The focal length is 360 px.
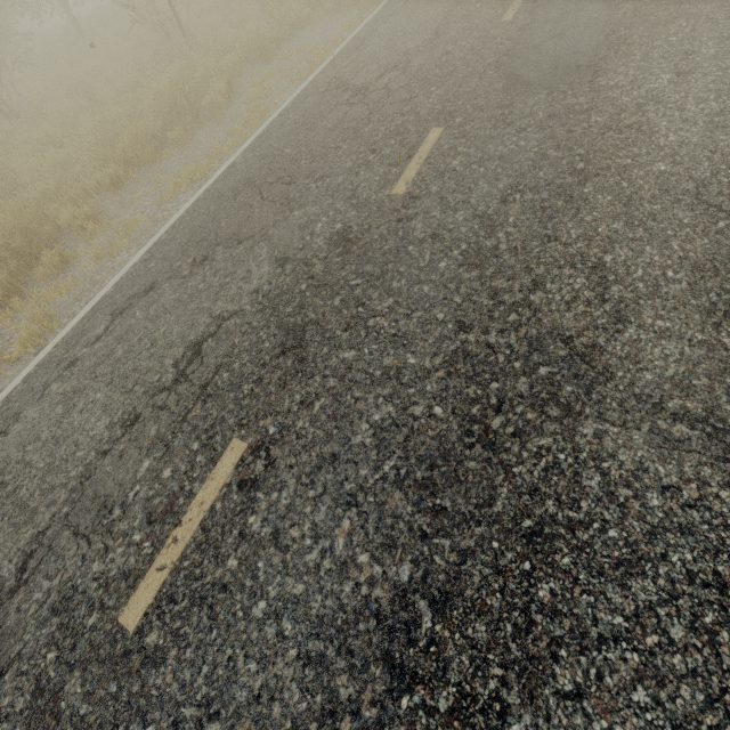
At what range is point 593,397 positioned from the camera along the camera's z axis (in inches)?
109

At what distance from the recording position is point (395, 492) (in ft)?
8.87

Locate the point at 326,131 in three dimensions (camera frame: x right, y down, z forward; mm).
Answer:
(-631, -3854, 6031)

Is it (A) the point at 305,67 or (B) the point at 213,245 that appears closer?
(B) the point at 213,245

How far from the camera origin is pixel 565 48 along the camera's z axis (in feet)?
18.2

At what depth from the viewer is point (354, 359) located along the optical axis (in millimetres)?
3414

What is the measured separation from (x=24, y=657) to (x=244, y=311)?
3321 mm

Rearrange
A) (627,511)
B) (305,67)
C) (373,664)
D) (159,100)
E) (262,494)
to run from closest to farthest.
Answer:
(373,664)
(627,511)
(262,494)
(159,100)
(305,67)

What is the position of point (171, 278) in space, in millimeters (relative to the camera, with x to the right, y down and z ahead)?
(-2601, -1158, 4910)

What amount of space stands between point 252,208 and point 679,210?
16.7ft

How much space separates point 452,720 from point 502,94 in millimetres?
6895

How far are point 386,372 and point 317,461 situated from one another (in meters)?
0.96

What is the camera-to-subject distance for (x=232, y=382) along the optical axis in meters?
3.62

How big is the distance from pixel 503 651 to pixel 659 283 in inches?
123

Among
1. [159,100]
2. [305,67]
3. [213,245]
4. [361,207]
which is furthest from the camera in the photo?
[305,67]

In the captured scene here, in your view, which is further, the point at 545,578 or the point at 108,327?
the point at 108,327

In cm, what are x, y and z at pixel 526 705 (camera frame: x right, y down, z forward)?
(88, 186, 199)

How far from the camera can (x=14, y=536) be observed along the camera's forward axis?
3.30 metres

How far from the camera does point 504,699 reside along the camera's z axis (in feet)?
6.63

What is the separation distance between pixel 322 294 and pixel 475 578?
9.60 ft

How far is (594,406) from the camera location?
274 centimetres

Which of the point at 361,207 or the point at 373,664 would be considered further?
the point at 361,207

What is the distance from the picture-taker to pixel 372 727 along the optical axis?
207 centimetres
